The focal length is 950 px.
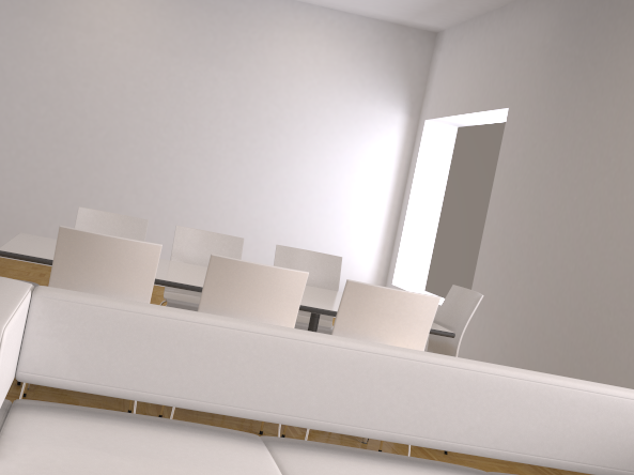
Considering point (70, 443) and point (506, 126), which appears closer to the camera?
point (70, 443)

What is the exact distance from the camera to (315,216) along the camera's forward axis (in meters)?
11.0

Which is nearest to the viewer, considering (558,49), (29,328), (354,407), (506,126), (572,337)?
(29,328)

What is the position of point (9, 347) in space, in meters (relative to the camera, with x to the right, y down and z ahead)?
(-0.71, 0.25, 2.16)

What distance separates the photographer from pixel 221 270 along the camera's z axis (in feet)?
14.4

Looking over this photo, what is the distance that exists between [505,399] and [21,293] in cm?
146

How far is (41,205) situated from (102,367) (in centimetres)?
813

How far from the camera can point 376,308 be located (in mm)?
4561

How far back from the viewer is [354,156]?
436 inches

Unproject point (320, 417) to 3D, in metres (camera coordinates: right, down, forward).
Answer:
(0.01, 0.53, 2.78)

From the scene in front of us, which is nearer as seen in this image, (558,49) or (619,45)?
(619,45)

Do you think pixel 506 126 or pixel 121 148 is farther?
pixel 121 148

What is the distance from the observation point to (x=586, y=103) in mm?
7323

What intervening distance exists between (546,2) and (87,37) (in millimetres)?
4958

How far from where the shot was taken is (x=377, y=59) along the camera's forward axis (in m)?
11.1

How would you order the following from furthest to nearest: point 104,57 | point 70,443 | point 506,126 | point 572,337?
point 104,57 → point 506,126 → point 572,337 → point 70,443

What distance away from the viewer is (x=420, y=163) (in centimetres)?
1102

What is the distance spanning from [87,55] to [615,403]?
8502mm

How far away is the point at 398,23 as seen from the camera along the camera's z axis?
36.1 feet

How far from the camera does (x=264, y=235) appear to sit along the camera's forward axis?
35.9 ft

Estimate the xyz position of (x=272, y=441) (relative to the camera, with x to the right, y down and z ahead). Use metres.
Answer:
(-0.14, 0.61, 2.86)

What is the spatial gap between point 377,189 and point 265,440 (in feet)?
27.7

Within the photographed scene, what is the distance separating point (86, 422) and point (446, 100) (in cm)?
831
